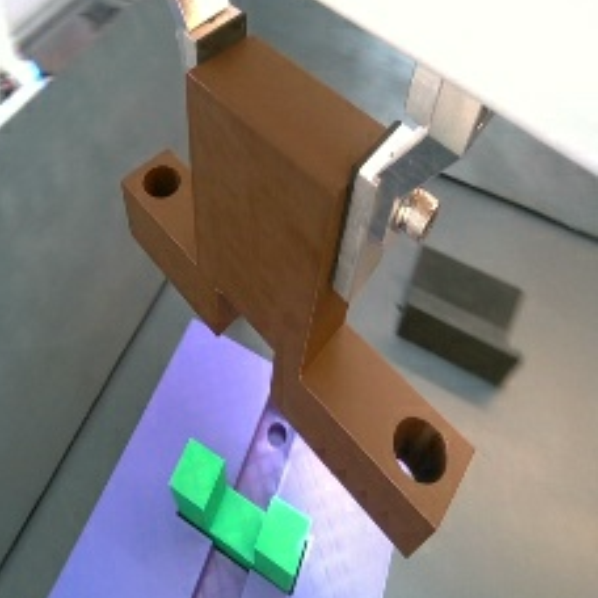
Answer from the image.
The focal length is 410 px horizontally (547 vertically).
width across the green block located at (284, 533) = 2.9 centimetres
